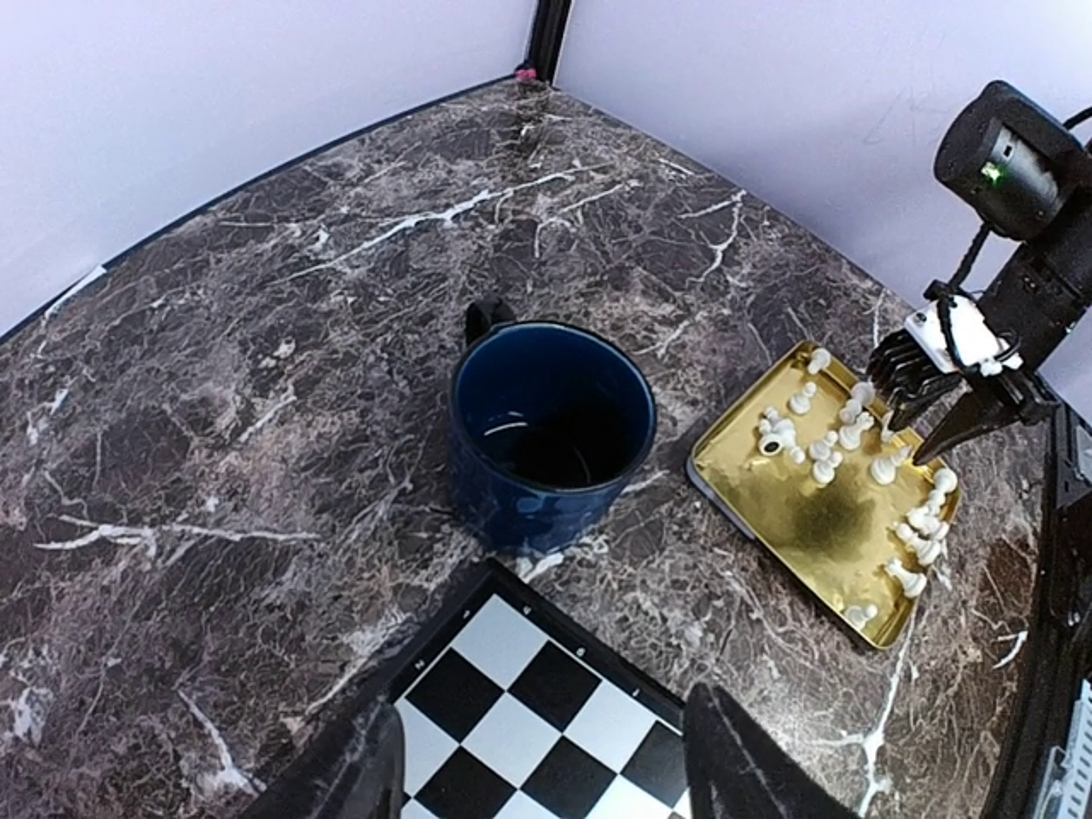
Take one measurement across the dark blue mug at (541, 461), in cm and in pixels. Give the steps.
Actual size ≈ 11.1 cm
Edge pixels: (521, 554), (571, 325)
Size in the image = √((571 - 521)² + (554 - 325)²) = 234 px
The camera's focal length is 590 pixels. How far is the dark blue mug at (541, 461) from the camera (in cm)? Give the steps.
Depth = focal length × actual size / size in the image = 590 × 11.1 / 234 = 28.0 cm
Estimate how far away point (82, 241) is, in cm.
34.3
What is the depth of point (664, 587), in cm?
29.5
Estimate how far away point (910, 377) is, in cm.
24.4
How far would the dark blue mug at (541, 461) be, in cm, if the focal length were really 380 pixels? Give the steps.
Depth = focal length × actual size / size in the image = 380 × 11.1 / 234 = 18.0 cm
